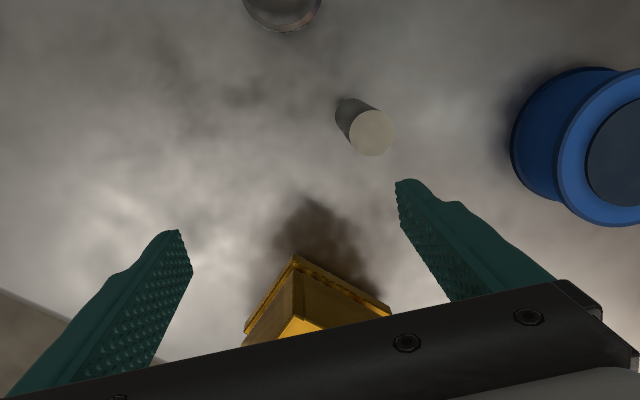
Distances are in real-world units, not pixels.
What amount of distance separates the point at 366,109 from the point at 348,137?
0.019 m

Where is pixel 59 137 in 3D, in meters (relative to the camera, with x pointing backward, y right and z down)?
(-0.289, -0.190, -0.046)

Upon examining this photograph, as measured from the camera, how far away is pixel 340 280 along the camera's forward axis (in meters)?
0.330

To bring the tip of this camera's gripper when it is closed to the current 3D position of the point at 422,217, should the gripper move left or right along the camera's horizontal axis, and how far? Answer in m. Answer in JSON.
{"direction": "right", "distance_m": 0.050}

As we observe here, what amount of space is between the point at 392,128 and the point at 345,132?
1.19 inches

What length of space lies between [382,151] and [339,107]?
7.4 cm

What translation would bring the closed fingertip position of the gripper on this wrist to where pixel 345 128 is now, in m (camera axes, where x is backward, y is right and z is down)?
(-0.052, 0.028, -0.056)

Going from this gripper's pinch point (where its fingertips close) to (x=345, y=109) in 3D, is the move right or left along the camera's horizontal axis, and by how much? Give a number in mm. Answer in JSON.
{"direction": "right", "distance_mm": 30}

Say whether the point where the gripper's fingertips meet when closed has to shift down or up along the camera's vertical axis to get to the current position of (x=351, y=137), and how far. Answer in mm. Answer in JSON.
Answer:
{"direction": "up", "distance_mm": 48}

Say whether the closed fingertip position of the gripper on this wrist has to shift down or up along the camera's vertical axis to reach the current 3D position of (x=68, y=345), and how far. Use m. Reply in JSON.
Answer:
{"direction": "down", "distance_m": 0.026}

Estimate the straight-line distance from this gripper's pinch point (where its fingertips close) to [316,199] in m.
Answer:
0.133

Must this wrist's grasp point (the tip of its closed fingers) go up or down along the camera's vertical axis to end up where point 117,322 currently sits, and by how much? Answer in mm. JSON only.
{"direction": "down", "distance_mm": 23}

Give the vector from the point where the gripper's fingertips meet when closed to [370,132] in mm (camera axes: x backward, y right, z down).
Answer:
(-37, 41, -51)

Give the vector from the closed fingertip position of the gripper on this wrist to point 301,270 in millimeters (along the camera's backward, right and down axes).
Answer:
(-129, -2, 43)

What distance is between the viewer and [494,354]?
2.36 inches

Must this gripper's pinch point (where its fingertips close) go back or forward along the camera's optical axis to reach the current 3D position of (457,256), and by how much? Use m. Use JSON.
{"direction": "back", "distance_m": 0.074}

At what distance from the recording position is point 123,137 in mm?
292

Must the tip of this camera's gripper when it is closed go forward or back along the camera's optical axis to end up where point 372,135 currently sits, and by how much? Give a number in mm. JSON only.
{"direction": "forward", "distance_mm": 37}

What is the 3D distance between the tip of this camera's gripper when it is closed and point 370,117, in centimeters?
8.0

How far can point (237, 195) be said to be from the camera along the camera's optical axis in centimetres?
31.2
